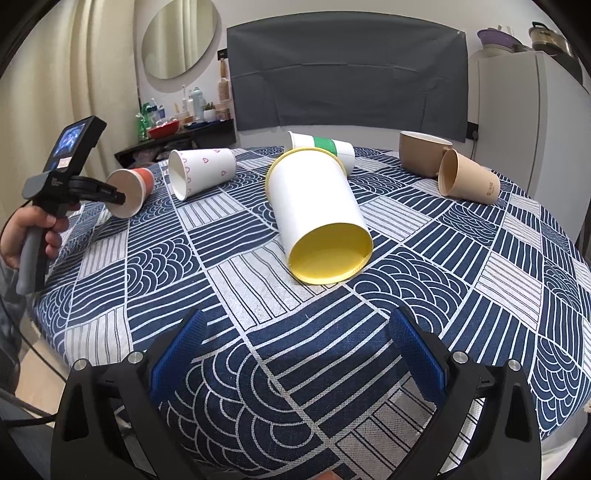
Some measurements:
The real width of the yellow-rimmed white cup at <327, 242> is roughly 2 inches.
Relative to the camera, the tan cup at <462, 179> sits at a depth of 9 inches.
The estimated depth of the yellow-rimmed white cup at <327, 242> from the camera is 5 inches.
